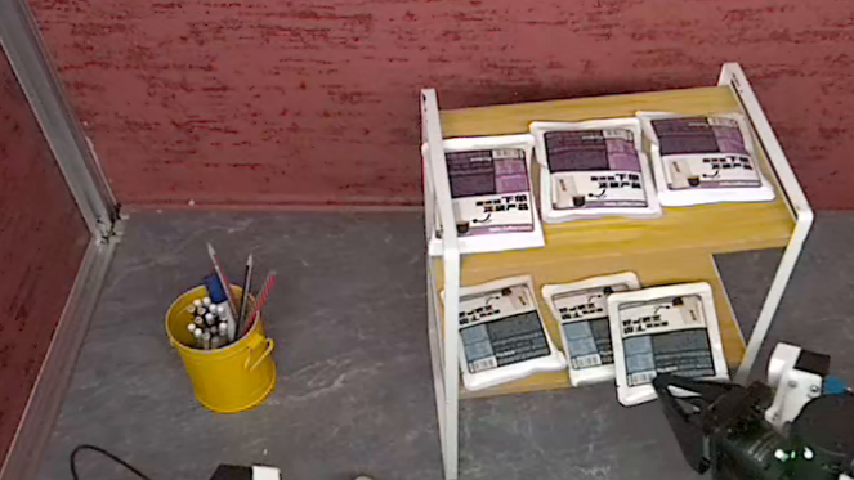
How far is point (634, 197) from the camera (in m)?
0.77
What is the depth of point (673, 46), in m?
1.07
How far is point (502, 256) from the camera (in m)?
0.73
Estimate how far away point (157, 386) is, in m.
1.05
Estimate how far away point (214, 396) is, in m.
1.04
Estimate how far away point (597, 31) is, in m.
1.05
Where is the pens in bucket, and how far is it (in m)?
(222, 313), 1.000 m
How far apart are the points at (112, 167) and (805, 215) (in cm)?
90.0
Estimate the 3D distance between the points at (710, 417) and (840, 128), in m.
0.60
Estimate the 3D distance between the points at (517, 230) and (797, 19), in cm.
50.8
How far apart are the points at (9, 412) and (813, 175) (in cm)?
103.2
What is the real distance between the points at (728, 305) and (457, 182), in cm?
32.2
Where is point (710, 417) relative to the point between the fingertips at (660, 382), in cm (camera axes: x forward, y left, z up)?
-10.2, -2.3, -1.8
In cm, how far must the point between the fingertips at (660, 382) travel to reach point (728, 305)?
14.7
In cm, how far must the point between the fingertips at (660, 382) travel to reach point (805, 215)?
19.6
